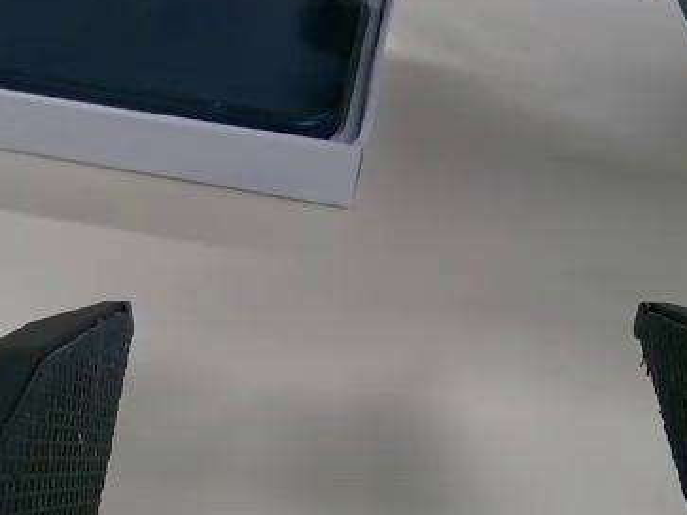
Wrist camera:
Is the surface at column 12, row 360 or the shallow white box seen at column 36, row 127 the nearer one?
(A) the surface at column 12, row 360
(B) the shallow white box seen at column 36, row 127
(A)
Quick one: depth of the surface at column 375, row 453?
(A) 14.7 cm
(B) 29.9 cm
(A)
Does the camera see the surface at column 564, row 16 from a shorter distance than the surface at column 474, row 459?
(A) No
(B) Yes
(A)
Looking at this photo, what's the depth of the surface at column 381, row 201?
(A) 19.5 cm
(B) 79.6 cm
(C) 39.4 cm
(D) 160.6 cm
(A)
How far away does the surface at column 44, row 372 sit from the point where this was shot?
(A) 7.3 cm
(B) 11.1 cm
(A)
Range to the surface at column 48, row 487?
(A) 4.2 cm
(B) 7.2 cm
(B)
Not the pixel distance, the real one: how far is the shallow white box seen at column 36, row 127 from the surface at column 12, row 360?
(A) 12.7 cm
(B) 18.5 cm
(A)
